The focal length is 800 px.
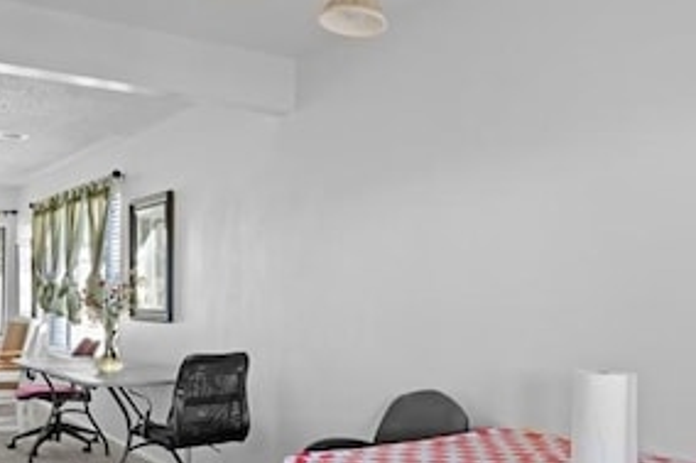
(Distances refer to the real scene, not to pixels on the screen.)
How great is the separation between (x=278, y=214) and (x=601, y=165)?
212 centimetres

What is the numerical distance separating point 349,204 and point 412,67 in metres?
0.72

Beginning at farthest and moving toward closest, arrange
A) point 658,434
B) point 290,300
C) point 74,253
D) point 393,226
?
point 74,253 > point 290,300 > point 393,226 > point 658,434

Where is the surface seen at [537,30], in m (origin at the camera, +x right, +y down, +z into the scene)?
(0.68, -0.71, 2.91)

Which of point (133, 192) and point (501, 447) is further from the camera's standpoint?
point (133, 192)

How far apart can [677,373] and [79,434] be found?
5062mm

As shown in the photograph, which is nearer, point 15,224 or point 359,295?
point 359,295

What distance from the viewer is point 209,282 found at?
16.5 ft

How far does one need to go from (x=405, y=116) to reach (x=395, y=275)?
27.3 inches

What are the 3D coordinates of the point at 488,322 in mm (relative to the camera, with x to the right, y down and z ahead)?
(533, 348, 3016)

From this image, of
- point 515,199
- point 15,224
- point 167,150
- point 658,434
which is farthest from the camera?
point 15,224

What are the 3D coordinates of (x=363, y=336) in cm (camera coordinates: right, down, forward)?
(7, 49, 367)

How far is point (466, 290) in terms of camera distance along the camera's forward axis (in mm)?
3121

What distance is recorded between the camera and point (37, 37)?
3505 mm

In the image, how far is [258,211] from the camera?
456 cm

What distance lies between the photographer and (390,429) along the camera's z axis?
3.10m

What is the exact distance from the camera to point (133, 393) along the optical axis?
5807 mm

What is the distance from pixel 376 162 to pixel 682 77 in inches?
59.8

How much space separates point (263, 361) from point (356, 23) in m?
2.78

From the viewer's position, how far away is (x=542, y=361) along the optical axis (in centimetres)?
279

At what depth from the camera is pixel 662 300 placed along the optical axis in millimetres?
2417

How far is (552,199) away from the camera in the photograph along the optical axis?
2.79 m
